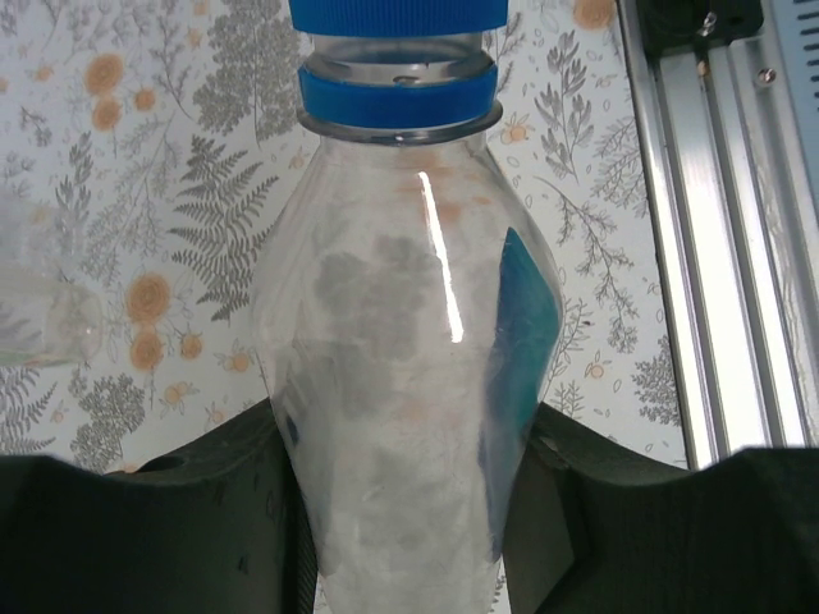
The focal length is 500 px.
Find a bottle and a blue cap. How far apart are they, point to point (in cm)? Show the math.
Bottle: at (407, 306), depth ≈ 7.4 cm
Blue cap: at (481, 19), depth ≈ 6.1 cm
Gap across the image ≈ 3.7 cm
Depth gap = 7.4 − 6.1 = 1.3 cm
Distance = √(gap across the image² + depth gap²) = √(3.7² + 1.3²) = 3.9 cm
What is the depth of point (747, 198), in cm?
31.1
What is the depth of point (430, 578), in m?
0.105
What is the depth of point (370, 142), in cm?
6.8
